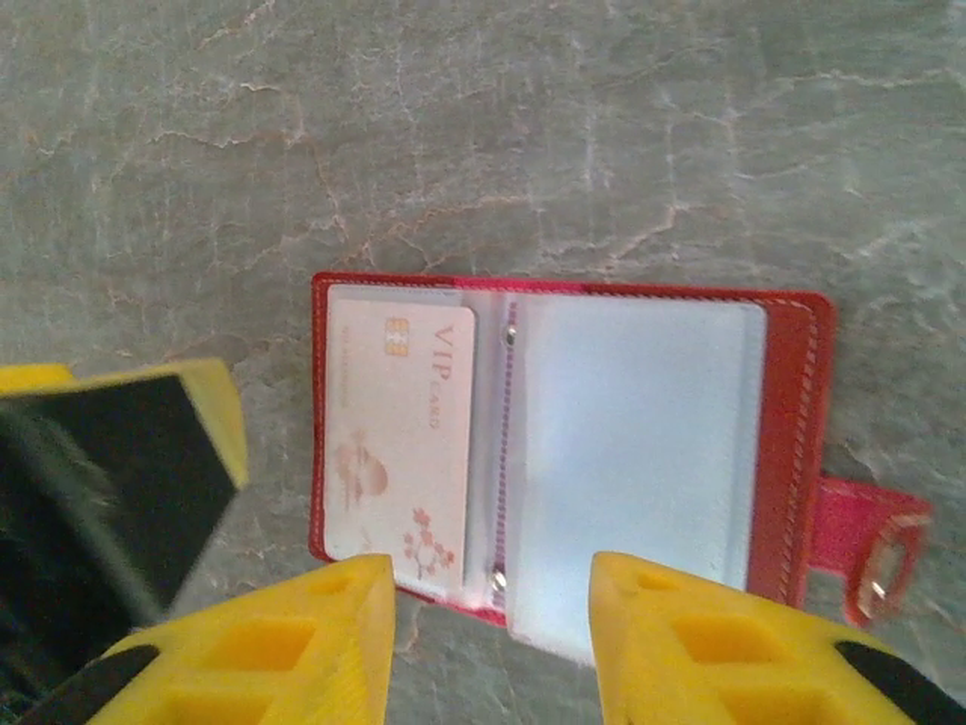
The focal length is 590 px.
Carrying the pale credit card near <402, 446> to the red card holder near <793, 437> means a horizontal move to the right in the frame.
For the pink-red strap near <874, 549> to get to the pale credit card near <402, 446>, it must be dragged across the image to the left.
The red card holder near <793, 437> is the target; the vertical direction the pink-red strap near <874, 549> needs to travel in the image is up.
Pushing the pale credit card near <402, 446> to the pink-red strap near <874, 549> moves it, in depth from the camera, closer
